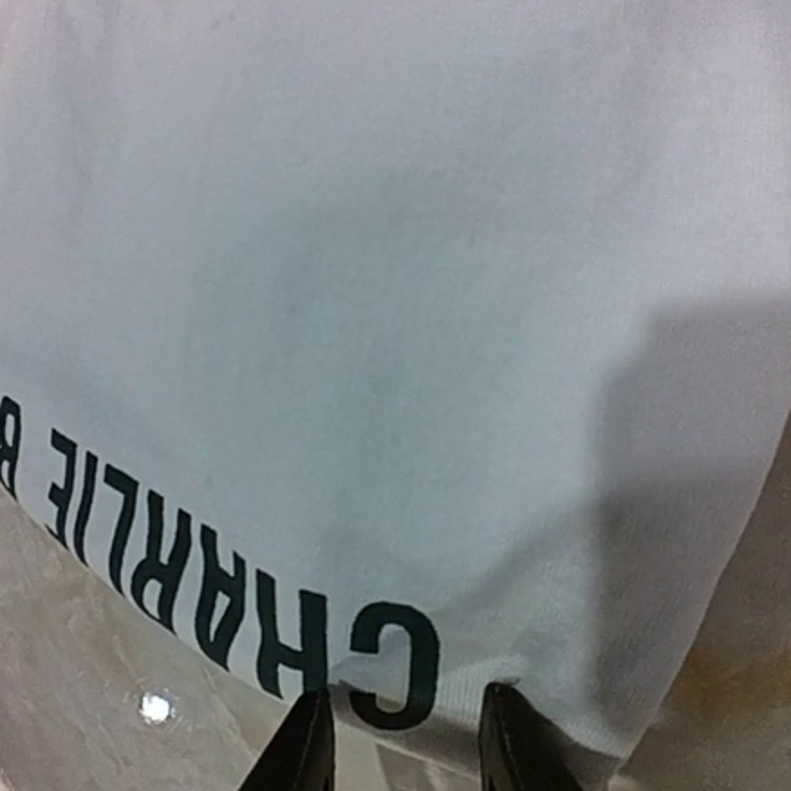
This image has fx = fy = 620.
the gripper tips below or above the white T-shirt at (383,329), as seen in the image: below
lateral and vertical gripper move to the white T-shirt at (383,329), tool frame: 0.004m to the left; 0.056m up
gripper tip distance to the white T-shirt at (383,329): 0.064m
